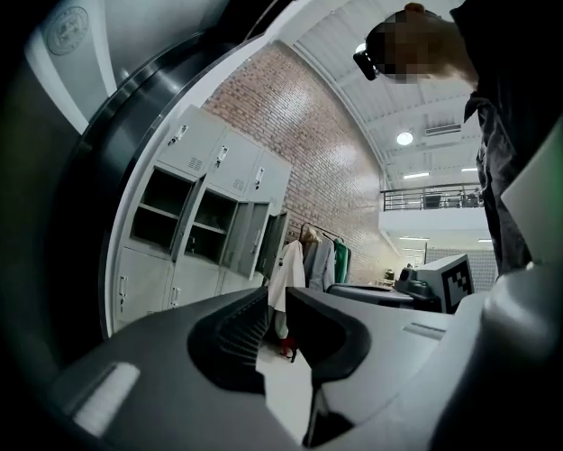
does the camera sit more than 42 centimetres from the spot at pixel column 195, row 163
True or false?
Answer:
True.
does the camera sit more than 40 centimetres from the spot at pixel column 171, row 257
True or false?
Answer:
True.
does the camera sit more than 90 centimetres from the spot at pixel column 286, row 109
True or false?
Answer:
True.
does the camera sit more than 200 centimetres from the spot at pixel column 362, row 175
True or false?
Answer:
True.
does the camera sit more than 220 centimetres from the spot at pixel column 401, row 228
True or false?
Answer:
True.
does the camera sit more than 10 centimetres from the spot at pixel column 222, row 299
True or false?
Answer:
False.
